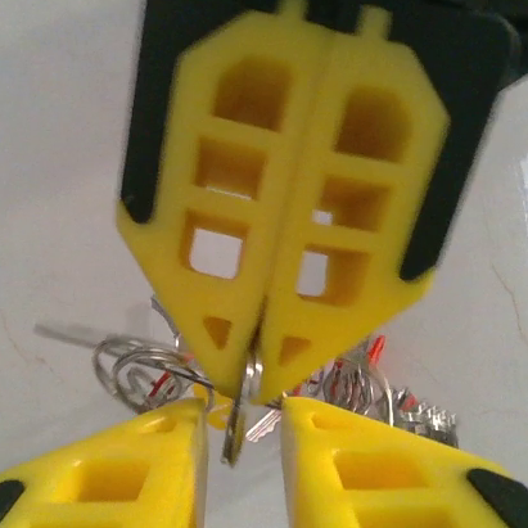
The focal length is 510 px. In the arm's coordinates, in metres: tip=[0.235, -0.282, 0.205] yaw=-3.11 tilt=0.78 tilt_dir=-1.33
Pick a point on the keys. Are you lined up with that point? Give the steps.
Keys: at (409, 413)
Spot straight below the gripper: (315, 404)
Gap right in the picture ≈ 0.048 m
Gap up in the picture ≈ -0.005 m
Picture right, in the arm's axes = (cos(yaw), sin(yaw)) = (cos(-3.11), sin(-3.11)) = (-1.000, -0.032)
Picture up, in the arm's axes = (-sin(yaw), cos(yaw)) = (0.032, -1.000)
Move = gap right × picture right + gap up × picture up = 0.048 × (-1.000, -0.032) + (-0.005) × (0.032, -1.000) = (-0.048, 0.003) m
Target = tip + move = (0.235, -0.282) + (-0.048, 0.003) = (0.187, -0.279) m
Length of the move = √((-0.048)² + 0.003²) = 0.048 m
Lined up (within 0.02 m)? 0.048 ≥ 0.02, so no
